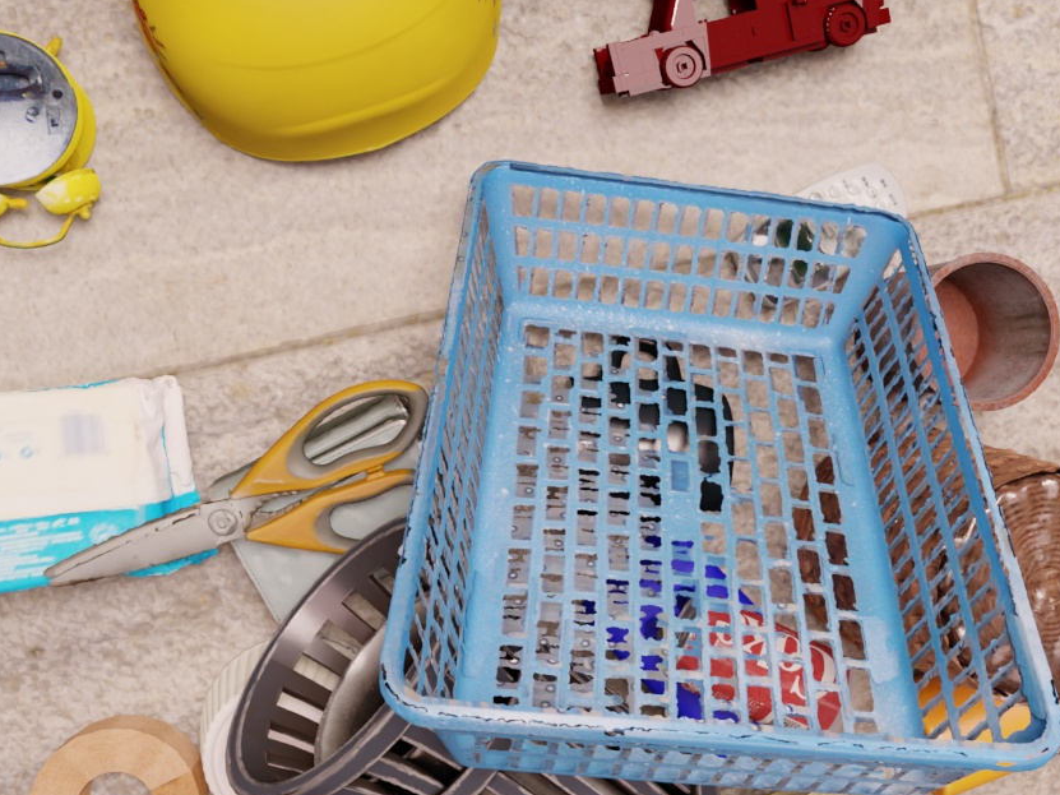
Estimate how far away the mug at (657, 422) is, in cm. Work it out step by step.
Edges: (656, 341), (656, 505)
True span: about 9.9 cm
Span in the image = 505 - 341 = 164 px
Focal length: about 1170 px
Distance = focal length * true span / span in the image = 1170 * 9.9 / 164 = 70.6 cm
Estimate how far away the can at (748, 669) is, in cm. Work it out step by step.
Edges: (673, 666), (836, 665)
True span: about 8.9 cm
Span in the image = sqrt((836 - 673)^2 + (666 - 665)^2) = 163 px
Distance = focal length * true span / span in the image = 1170 * 8.9 / 163 = 63.9 cm
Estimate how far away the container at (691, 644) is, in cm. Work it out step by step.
Edges: (658, 523), (658, 714)
True span: about 11.5 cm
Span in the image = 714 - 523 = 191 px
Distance = focal length * true span / span in the image = 1170 * 11.5 / 191 = 70.4 cm
